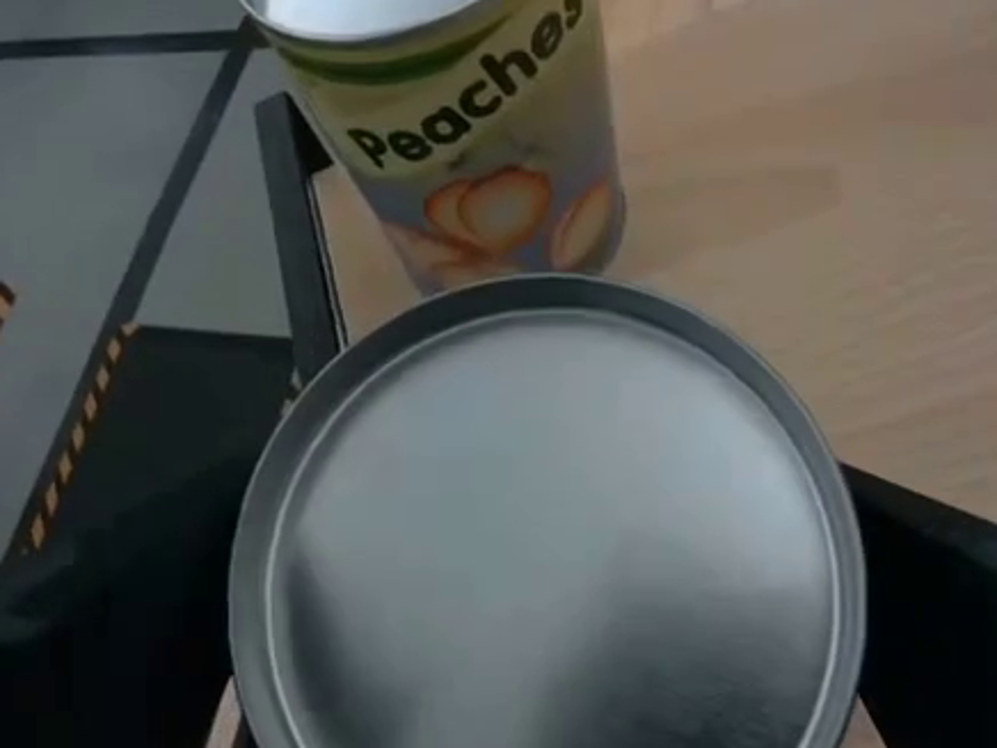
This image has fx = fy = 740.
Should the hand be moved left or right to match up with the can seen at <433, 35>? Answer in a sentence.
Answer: The answer is left.
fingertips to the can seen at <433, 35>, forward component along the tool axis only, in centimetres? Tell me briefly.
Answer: Approx. 3.4 centimetres.
